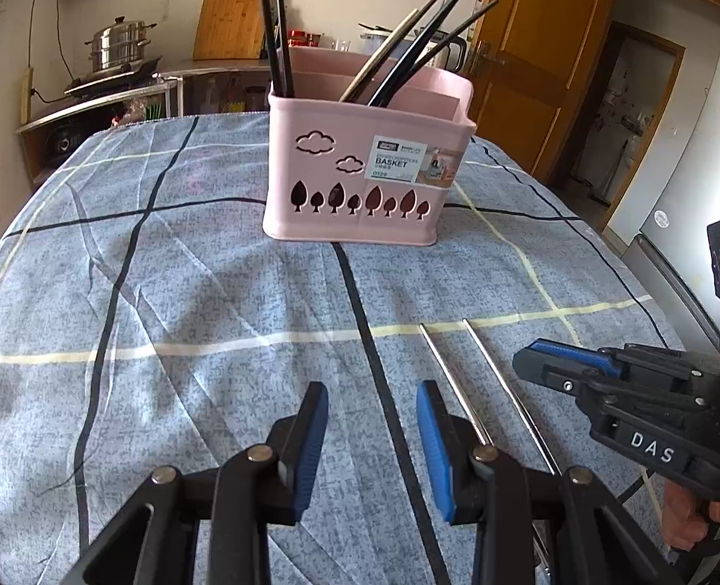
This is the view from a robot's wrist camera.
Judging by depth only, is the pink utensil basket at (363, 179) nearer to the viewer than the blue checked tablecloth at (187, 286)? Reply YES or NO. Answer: NO.
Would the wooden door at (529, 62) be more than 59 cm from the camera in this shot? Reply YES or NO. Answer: YES.
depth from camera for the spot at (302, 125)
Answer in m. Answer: 0.187
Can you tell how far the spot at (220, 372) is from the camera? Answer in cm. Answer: 15.5
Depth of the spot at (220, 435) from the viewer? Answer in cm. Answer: 13.2
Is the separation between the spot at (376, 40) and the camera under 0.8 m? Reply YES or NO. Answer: NO.
